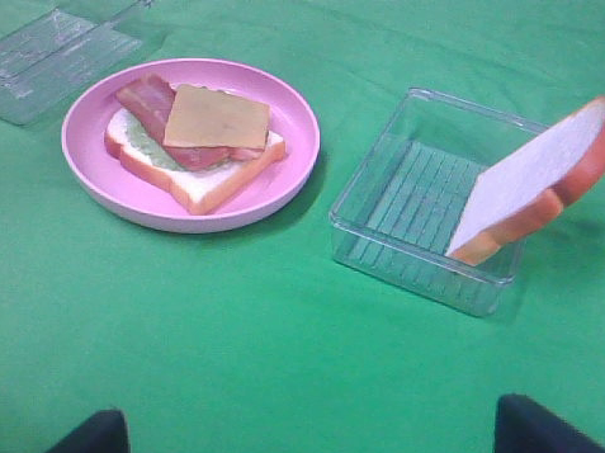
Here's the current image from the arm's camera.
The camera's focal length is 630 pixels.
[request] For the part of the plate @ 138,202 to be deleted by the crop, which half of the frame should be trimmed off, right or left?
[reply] left
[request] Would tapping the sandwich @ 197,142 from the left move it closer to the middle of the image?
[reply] yes
